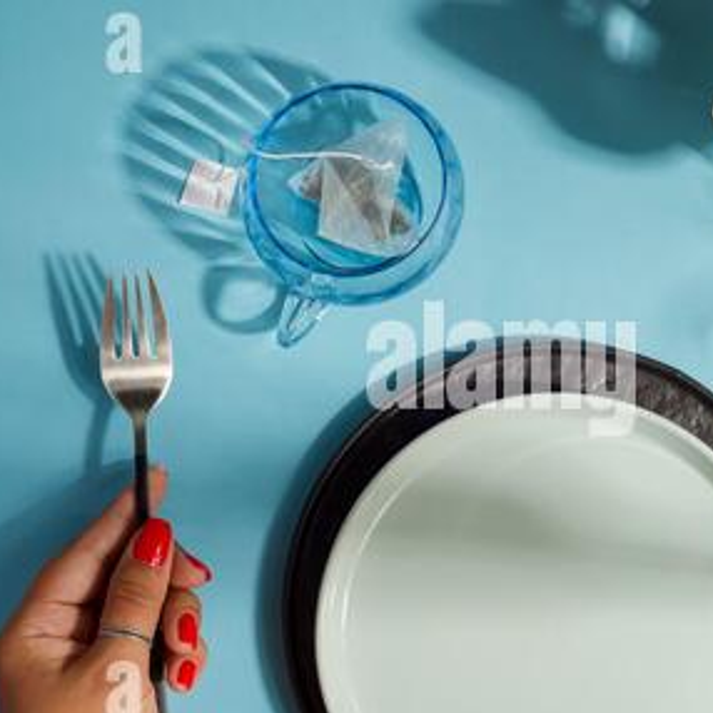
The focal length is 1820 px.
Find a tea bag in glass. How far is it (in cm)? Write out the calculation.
Location: (360, 190)
Opposite edges: (360, 250), (362, 130)
Span in the image = √((362 - 360)² + (250 - 130)²) = 120 px
Real span ≈ 5.3 cm
Distance = focal length · real span / span in the image = 1820 · 5.3 / 120 = 80.4 cm
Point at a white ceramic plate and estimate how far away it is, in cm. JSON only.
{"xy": [557, 592], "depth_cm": 82.6}
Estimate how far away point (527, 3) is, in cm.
82.9
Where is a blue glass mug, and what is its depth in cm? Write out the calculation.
Location: (302, 218)
Opposite edges: (282, 345), (397, 93)
Span in the image = √((397 - 282)² + (345 - 93)²) = 277 px
Real span ≈ 12.3 cm
Distance = focal length · real span / span in the image = 1820 · 12.3 / 277 = 80.8 cm
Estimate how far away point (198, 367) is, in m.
0.819
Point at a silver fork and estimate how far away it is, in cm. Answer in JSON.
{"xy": [140, 395], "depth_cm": 80.4}
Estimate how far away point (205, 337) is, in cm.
81.8
